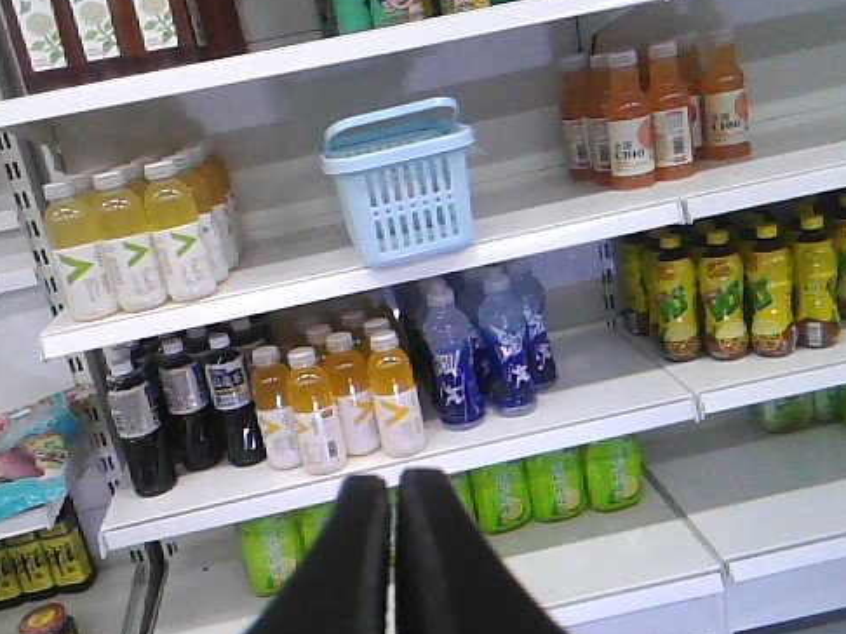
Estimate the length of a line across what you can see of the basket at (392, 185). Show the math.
Actual size ≈ 16.6 cm
Edges: (340, 198), (465, 168)
Size in pixels = √((465 - 340)² + (198 - 168)²) = 129 px
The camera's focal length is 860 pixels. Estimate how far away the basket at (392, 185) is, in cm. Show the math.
Distance = focal length · actual size / size in pixels = 860 · 16.6 / 129 = 110.7 cm
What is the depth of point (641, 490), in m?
1.49
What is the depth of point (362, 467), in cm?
125.8
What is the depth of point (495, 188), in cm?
149.5
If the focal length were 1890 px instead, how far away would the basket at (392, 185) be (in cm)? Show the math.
Distance = focal length · actual size / size in pixels = 1890 · 16.6 / 129 = 243.2 cm
